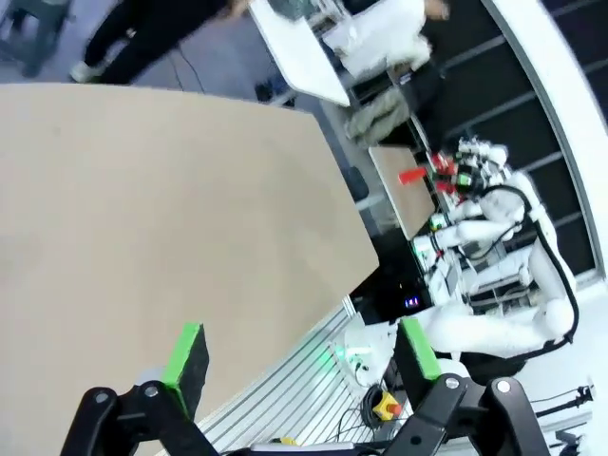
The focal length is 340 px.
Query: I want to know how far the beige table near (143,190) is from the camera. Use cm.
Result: Somewhere near 52.5 centimeters.
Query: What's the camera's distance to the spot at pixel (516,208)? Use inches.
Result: Maybe 34.2 inches.
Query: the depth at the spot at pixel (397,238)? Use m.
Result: I'd estimate 2.214 meters.
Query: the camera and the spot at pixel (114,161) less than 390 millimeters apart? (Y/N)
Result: N
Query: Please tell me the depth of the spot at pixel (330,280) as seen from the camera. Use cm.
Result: It's roughly 89.1 centimeters from the lens.
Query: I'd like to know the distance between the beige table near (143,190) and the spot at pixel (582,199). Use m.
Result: My estimate is 5.107 meters.
